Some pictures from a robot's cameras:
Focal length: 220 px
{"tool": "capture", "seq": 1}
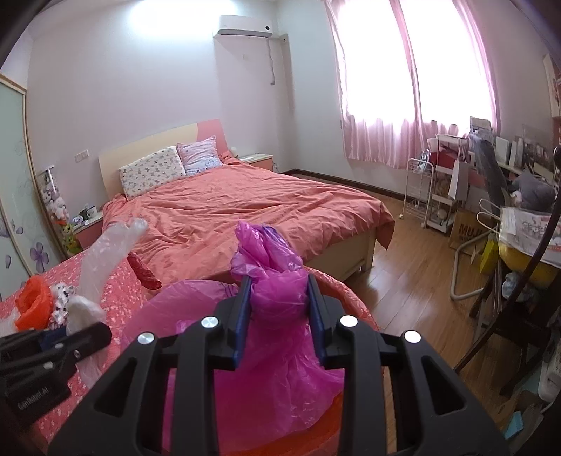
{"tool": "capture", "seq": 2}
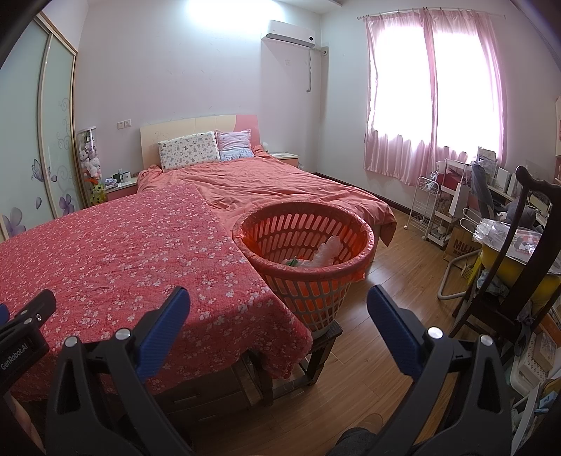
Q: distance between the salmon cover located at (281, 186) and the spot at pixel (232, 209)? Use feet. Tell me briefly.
Around 1.7 feet, point to point.
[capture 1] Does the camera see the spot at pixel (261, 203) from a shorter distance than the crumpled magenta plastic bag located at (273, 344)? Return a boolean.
false
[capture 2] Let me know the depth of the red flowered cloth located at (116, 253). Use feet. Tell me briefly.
Around 1.0 feet.
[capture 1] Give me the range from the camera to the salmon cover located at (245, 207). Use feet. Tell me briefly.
Roughly 3.8 feet from the viewpoint.
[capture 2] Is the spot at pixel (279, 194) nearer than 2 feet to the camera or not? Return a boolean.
false
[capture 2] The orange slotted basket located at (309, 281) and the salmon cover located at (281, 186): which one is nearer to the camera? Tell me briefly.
The orange slotted basket.
